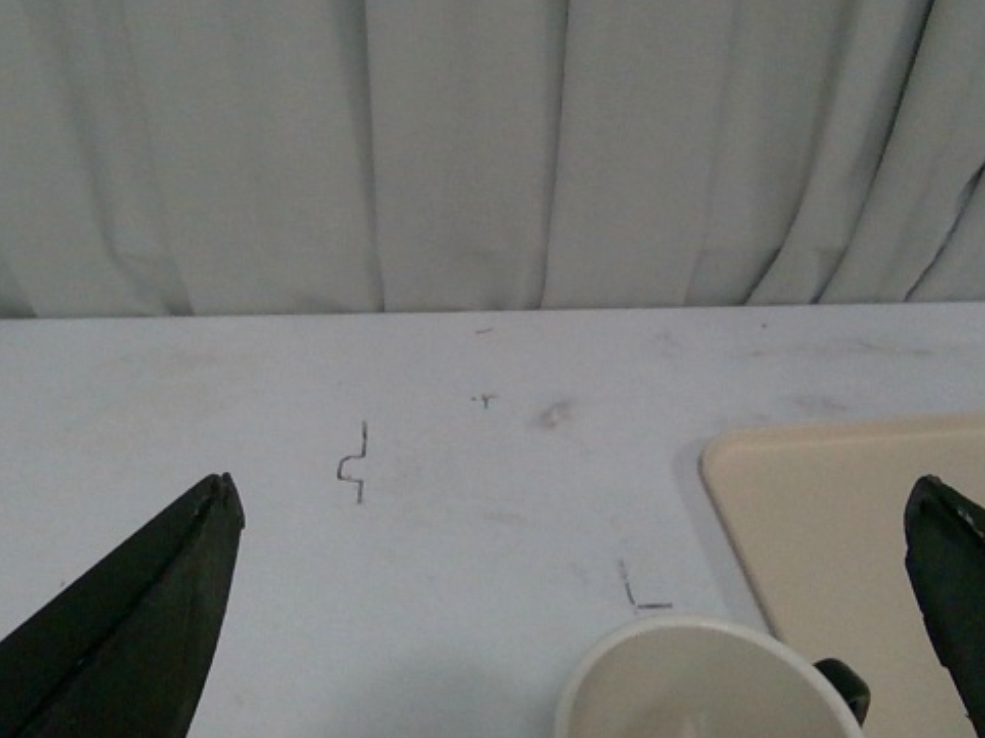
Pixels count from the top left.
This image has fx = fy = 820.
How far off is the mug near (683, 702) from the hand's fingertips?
About 24.5 cm

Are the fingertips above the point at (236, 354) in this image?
No

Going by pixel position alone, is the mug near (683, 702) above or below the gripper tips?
Below

